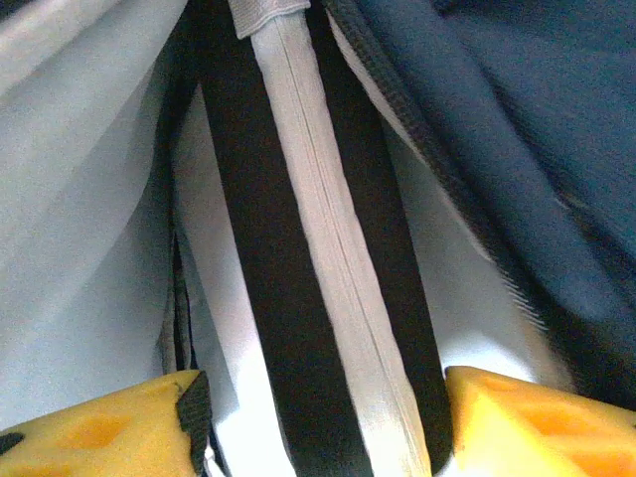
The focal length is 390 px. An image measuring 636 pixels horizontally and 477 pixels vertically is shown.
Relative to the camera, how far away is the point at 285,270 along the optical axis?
8.4 cm

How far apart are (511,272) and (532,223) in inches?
0.46

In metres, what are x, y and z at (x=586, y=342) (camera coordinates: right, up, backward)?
(0.052, -0.020, -0.075)

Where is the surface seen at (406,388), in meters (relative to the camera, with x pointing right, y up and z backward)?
(0.018, -0.031, -0.080)

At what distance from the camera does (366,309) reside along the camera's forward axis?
81 millimetres

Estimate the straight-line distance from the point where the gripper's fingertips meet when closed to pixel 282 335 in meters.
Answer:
0.020

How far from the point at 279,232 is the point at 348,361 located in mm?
31

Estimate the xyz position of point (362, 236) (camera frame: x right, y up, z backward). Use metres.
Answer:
(0.009, 0.000, -0.083)

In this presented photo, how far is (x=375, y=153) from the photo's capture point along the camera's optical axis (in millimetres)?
89

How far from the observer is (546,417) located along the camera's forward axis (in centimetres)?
6.9

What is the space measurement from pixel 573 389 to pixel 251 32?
4.04 inches

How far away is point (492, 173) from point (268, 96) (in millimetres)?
50

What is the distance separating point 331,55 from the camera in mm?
87

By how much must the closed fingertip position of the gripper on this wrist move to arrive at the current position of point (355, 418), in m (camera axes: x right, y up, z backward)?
(0.006, -0.001, 0.015)

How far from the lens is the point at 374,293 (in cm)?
8.2

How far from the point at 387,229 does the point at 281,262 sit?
0.080ft

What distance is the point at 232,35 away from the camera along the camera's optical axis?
88 mm

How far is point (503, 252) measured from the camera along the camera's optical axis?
83 mm

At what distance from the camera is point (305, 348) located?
0.082 metres

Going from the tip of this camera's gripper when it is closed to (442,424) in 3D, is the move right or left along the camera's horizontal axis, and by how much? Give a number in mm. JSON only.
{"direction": "right", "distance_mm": 26}

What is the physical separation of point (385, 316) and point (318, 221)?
0.96 inches
